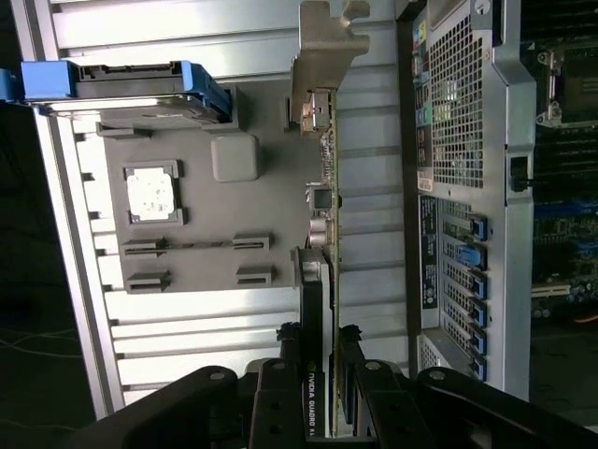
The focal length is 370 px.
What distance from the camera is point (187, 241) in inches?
15.01

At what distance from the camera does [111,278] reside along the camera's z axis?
1.305 feet

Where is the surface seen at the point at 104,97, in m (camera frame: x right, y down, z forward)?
(-0.114, -0.077, 0.215)

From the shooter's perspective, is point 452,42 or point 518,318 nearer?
point 518,318

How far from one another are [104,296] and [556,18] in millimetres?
527

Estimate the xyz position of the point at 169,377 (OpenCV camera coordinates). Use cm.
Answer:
(-14.7, 17.0, 41.9)

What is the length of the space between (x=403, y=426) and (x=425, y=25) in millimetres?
324

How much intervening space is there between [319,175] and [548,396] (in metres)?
0.267

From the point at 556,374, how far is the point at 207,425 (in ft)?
1.068

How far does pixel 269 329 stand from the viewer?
408 millimetres

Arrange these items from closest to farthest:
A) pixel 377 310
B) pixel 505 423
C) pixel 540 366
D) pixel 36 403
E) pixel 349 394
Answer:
1. pixel 505 423
2. pixel 349 394
3. pixel 540 366
4. pixel 377 310
5. pixel 36 403

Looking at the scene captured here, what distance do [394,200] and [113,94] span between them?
27.2 centimetres

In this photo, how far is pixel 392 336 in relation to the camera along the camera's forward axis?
0.407 meters

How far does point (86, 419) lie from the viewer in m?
1.357

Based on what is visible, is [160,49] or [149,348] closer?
[160,49]

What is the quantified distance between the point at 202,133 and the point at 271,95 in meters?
0.077

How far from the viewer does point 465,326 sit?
0.324 m

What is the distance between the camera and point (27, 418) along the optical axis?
53.81 inches

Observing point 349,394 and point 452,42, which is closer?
point 349,394

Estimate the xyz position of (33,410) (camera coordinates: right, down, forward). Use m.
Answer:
(-0.990, 0.676, 1.360)

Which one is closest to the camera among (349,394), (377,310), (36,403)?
(349,394)

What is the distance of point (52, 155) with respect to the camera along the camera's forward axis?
0.372 meters

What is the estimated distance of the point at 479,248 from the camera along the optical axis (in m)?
0.244
